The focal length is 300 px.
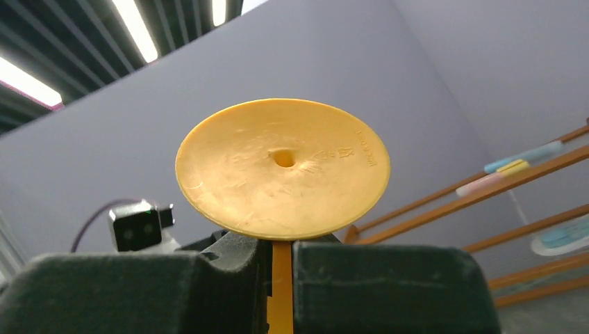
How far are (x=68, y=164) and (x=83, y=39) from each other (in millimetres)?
2510

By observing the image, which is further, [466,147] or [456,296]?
[466,147]

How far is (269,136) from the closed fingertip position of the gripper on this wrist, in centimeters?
4.4

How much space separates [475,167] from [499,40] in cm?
32.5

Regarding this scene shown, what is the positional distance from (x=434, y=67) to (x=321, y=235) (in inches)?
32.25

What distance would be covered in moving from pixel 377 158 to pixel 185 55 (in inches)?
27.89

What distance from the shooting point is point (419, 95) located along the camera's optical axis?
77.2 centimetres

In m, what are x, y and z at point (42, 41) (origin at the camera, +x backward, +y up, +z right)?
(-2.319, 0.965, -2.006)

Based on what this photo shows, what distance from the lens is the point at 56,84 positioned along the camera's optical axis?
2749 millimetres

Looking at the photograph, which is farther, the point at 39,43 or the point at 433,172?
the point at 39,43

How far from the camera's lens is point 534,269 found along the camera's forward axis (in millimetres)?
477

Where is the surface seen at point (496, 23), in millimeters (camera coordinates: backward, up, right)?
(-577, 275, 381)

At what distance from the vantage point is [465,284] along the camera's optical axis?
0.032 metres

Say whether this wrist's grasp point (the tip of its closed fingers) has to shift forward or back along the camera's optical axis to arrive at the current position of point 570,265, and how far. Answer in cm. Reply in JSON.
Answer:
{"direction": "forward", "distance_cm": 29.8}

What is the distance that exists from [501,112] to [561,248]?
1.053 feet

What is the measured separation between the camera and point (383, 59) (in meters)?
0.764

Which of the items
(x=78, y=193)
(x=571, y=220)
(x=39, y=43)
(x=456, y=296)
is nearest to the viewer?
(x=456, y=296)

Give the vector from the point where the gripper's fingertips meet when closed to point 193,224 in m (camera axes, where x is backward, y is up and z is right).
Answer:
(-0.547, -0.117, -0.241)

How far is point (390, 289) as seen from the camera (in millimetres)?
32

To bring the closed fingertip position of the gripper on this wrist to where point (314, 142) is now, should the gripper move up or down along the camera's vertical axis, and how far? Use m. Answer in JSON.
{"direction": "up", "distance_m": 0.028}

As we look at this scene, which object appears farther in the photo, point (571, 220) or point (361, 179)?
point (571, 220)

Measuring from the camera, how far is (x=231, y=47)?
714 millimetres

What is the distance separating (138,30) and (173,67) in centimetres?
255.5

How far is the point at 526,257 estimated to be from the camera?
1.678 feet

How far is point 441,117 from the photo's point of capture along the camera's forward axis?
77.7cm

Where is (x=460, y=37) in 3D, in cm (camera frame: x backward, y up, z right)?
(-66.4, 28.5, 35.6)

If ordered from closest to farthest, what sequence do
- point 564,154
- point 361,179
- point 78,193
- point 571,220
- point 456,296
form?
point 456,296
point 361,179
point 564,154
point 571,220
point 78,193
